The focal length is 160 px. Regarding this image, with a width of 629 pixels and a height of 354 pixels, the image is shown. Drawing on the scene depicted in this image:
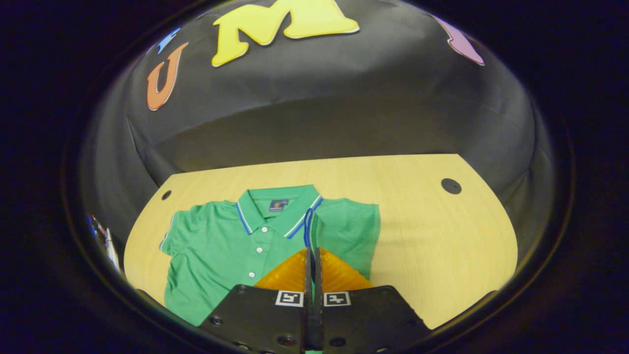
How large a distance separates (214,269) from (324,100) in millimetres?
399

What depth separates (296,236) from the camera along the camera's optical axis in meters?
0.236

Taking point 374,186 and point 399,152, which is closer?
point 374,186

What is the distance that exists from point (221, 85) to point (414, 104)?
0.440 m

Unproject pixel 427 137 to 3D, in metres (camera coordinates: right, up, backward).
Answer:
(0.273, 0.122, -0.303)

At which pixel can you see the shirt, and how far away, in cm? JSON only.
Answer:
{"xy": [216, 246], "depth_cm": 21.9}

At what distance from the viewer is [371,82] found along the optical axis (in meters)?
0.231

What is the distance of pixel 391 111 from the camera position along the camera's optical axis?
27.3 cm

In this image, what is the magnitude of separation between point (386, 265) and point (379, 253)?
0.072 ft

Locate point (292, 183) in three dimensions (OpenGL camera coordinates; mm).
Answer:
(-51, -6, -347)

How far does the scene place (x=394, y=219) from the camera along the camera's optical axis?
222 millimetres

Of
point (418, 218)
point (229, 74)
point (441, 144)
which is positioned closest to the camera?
point (418, 218)

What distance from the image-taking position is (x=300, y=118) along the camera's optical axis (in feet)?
1.026

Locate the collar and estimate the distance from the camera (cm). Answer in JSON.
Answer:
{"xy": [275, 209], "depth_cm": 28.8}

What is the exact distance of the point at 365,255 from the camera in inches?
7.52

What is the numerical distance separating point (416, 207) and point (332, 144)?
0.785 ft

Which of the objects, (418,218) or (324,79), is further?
(324,79)

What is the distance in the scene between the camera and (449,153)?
0.339 m

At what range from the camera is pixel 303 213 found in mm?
268
